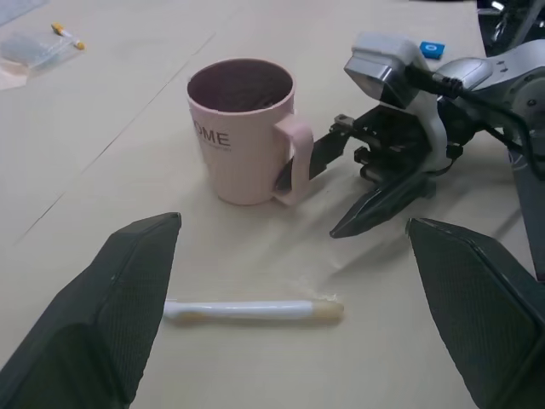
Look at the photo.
So how far away from us is the spot at column 239, row 123 in this picture? Say it as you would aloud. -> twenty-three centimetres
depth of the spot at column 456, row 89
Say it as you would aloud. -> twenty-one centimetres
Where along the depth axis is the toothbrush located at column 251, row 308, counting from the camera? Say it as you would aloud. -> twenty-three centimetres
Estimate how far the mug located at column 243, row 128 lies from the toothbrush located at column 251, row 308 in the physical scene. Say it as you would aloud. -> twelve centimetres
Give me the depth of the mug located at column 243, row 128. Say it as you would aloud. -> twenty-three centimetres
Okay, the spot at column 256, row 93 versus the spot at column 169, row 324: which one's closer to the camera? -> the spot at column 169, row 324
Is the camera closer to the spot at column 148, row 320 than to the spot at column 355, row 344? (Y/N) -> Y
